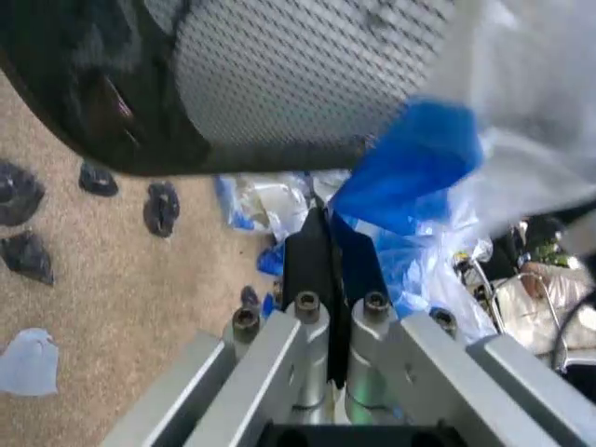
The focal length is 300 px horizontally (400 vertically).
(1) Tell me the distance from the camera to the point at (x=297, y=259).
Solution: 119 mm.
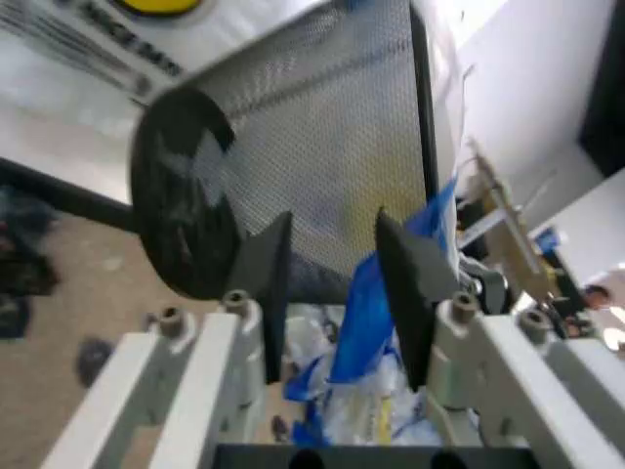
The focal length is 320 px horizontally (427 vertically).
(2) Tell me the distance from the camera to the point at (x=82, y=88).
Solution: 351 mm.
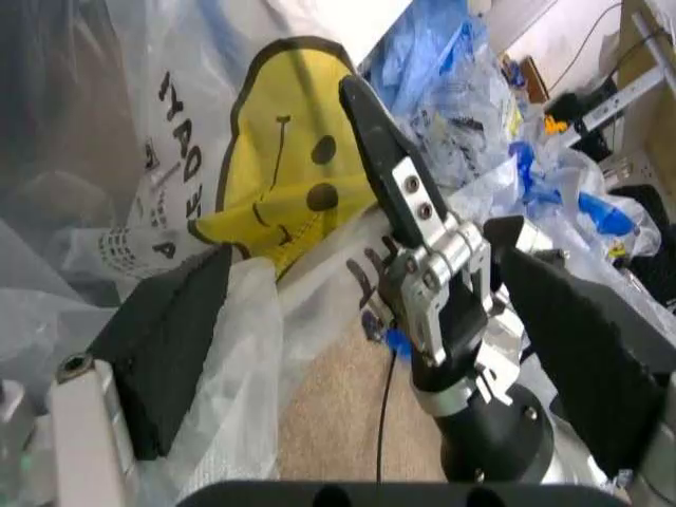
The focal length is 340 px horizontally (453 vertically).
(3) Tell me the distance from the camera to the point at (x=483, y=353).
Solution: 212 mm.
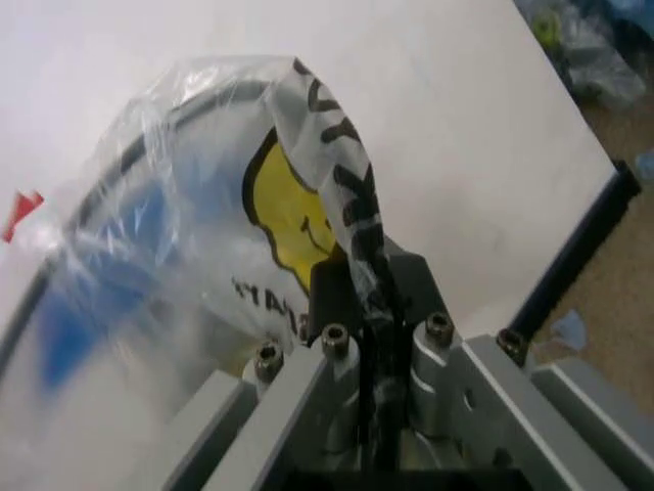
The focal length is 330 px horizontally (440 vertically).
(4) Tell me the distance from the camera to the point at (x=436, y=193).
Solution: 436 mm.
